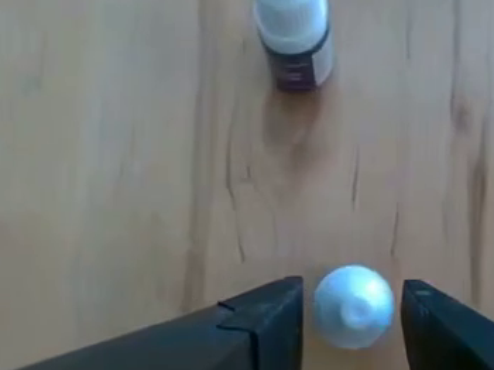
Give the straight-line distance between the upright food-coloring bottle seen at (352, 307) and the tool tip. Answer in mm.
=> 3 mm
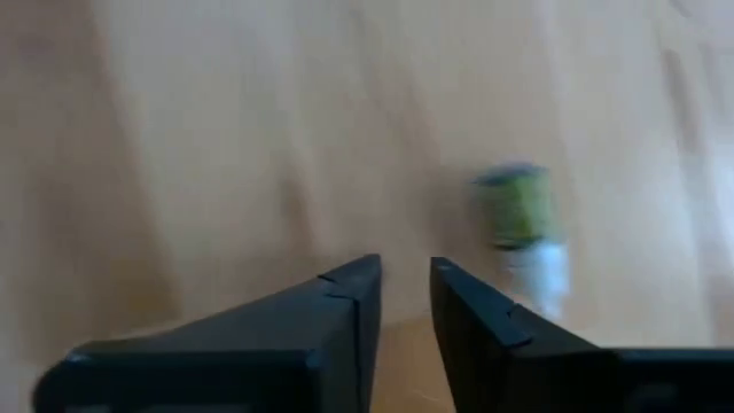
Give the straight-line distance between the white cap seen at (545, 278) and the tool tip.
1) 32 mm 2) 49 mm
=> 2
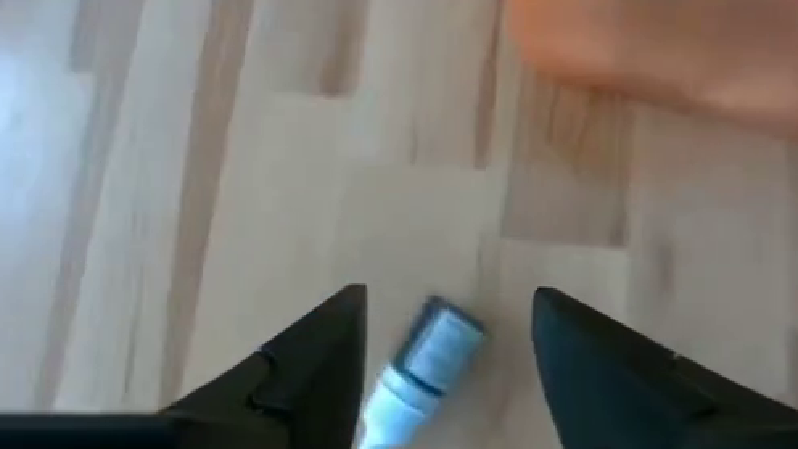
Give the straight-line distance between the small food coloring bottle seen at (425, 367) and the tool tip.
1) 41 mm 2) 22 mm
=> 1
